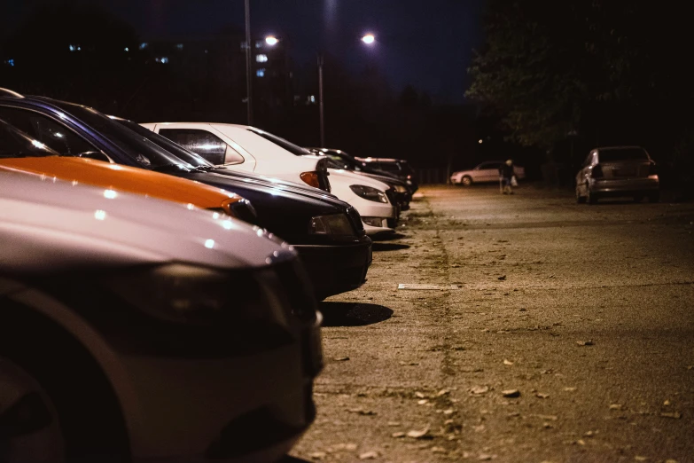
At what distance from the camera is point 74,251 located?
3133 millimetres

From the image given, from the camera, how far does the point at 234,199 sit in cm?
630

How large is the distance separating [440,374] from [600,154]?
2302 centimetres

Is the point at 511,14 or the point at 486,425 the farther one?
the point at 511,14

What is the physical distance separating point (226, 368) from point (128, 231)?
0.61 metres

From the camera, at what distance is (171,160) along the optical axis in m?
7.97

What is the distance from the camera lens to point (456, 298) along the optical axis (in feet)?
30.2

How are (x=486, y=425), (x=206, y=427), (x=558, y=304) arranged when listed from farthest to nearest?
(x=558, y=304), (x=486, y=425), (x=206, y=427)

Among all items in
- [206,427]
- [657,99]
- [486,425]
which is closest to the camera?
[206,427]

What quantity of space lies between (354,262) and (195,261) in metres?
4.38

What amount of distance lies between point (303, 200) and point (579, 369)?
2.63 meters

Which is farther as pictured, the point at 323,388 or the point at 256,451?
the point at 323,388

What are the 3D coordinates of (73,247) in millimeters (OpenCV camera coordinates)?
(-943, 53, 3143)

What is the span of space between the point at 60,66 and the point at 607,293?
3999 cm

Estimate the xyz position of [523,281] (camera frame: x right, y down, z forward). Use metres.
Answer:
(2.01, 0.57, 10.43)

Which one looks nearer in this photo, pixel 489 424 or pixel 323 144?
pixel 489 424

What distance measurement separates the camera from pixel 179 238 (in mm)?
3234

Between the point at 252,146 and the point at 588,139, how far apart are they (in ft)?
120

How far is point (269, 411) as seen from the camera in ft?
10.6

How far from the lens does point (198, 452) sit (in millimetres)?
3084

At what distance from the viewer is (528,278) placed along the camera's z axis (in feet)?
34.9

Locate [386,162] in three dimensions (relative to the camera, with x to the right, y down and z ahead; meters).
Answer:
(1.67, -2.87, 38.19)

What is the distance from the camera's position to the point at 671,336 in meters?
6.93
